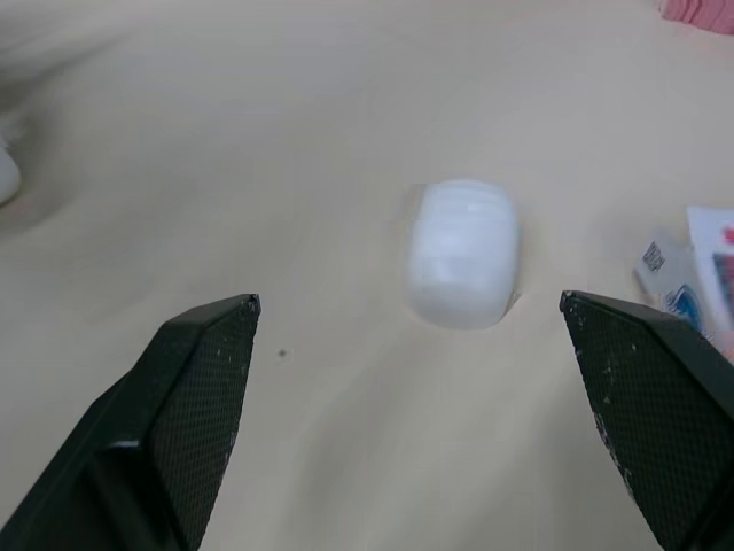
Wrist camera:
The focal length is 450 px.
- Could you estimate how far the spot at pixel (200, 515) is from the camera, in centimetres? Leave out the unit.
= 6.9
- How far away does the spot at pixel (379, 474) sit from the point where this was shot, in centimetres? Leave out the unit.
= 13.2
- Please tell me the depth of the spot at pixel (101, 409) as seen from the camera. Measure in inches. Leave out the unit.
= 2.4
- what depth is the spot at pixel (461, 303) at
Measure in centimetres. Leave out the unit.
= 16.5
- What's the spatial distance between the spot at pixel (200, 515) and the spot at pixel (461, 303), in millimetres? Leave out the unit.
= 116
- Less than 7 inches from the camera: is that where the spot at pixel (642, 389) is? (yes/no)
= Yes
